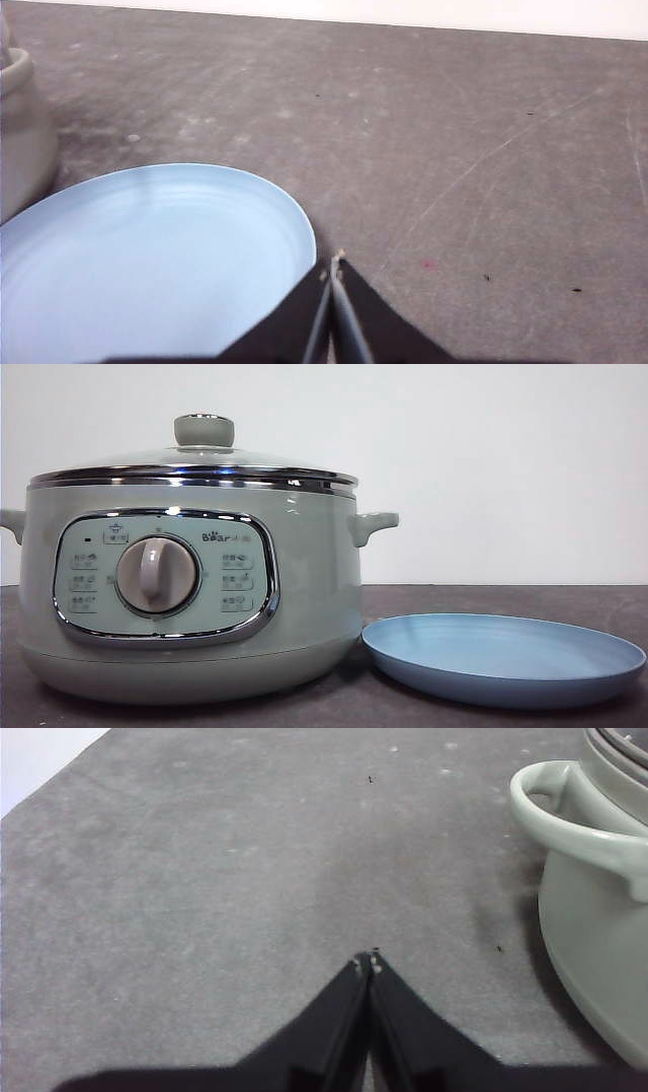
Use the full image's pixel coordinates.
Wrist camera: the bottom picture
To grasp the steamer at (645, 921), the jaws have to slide right.
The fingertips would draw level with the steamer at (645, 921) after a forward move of 5.0 cm.
